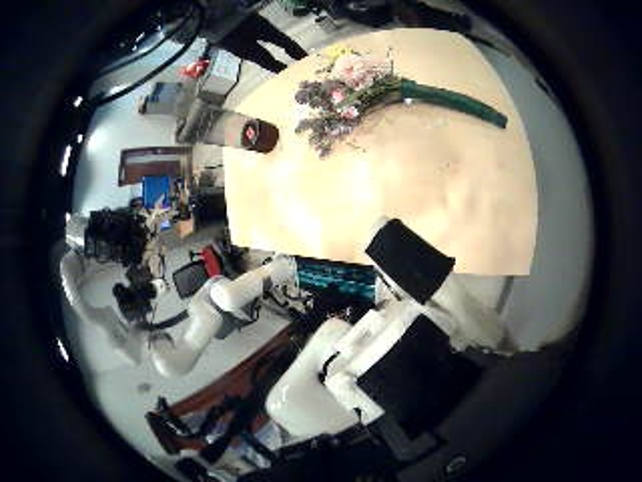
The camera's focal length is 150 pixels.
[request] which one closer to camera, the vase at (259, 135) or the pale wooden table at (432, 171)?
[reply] pale wooden table
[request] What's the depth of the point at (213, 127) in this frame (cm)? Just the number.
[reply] 29.6
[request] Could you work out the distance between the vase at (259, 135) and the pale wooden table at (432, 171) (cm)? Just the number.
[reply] 49.8
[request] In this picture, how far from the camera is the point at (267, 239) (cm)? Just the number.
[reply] 60.5
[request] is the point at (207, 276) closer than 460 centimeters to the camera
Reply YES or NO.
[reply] YES.
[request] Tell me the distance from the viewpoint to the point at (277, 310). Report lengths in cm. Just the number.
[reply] 196.5
